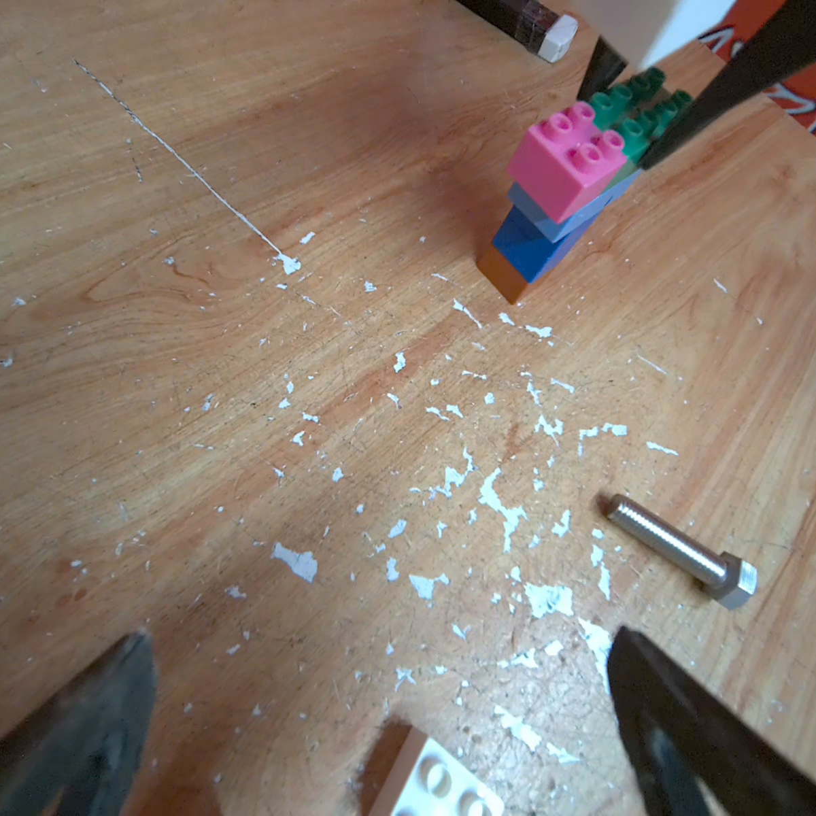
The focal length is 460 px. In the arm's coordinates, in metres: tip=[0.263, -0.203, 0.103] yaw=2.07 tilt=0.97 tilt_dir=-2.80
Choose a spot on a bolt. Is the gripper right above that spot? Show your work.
Bolt: pixel (729, 576)
Where the gripper would land: (323, 653)
Gap right in the image: about 0.181 m
Gap up in the image: about 0.029 m
Image right, in the arm's axes = (cos(yaw), sin(yaw)) = (cos(2.07), sin(2.07)) = (-0.479, 0.878)
Image up, in the arm's axes = (-sin(yaw), cos(yaw)) = (-0.878, -0.479)
Move = gap right * image right + gap up * image up = 0.181 * (-0.479, 0.878) + 0.029 * (-0.878, -0.479) = (-0.112, 0.145) m
New position = tip + move = (0.263, -0.203) + (-0.112, 0.145) = (0.151, -0.058) m
Length of the move = sqrt((-0.112)^2 + 0.145^2) = 0.183 m
Lined up (within 0.02 m)? 0.183 >= 0.02, so no
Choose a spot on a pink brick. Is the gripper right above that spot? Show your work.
Pink brick: pixel (566, 162)
Where the gripper would land: (323, 653)
Gap right in the image: about 0.075 m
Gap up in the image: about 0.161 m
Image right, in the arm's axes = (cos(yaw), sin(yaw)) = (cos(2.07), sin(2.07)) = (-0.479, 0.878)
Image up, in the arm's axes = (-sin(yaw), cos(yaw)) = (-0.878, -0.479)
Move = gap right * image right + gap up * image up = 0.075 * (-0.479, 0.878) + 0.161 * (-0.878, -0.479) = (-0.177, -0.011) m
New position = tip + move = (0.263, -0.203) + (-0.177, -0.011) = (0.086, -0.214) m
Length of the move = sqrt((-0.177)^2 + (-0.011)^2) = 0.177 m
Lined up (within 0.02 m)? 0.177 >= 0.02, so no
